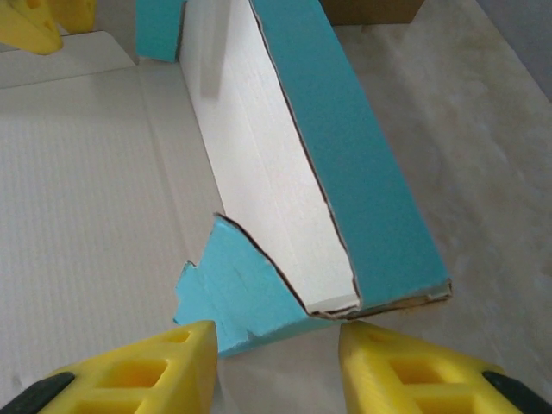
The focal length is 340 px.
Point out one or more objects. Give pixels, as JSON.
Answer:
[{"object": "raised teal back wall", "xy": [354, 181]}]

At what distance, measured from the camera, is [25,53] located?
8.59 inches

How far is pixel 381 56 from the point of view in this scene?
26.0 cm

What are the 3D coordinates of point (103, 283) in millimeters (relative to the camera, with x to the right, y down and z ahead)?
(-91, 38, 177)

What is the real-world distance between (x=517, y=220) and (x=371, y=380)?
0.21 m

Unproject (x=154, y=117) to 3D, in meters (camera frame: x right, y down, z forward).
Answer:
(-0.078, -0.059, 0.216)

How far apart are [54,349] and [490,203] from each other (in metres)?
0.27

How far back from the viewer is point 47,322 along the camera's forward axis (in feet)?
0.55

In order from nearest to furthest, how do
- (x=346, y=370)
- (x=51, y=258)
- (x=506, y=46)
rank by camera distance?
1. (x=346, y=370)
2. (x=51, y=258)
3. (x=506, y=46)

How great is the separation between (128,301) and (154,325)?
0.063ft

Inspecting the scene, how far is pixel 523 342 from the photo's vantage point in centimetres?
19.3

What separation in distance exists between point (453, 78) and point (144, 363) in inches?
11.26

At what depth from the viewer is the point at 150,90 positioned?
0.732 ft

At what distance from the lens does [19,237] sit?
0.18m

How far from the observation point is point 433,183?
22.4cm

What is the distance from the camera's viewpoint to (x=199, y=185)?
0.668ft

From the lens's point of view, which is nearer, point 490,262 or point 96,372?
point 96,372

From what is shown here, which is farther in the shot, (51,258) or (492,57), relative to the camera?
(492,57)
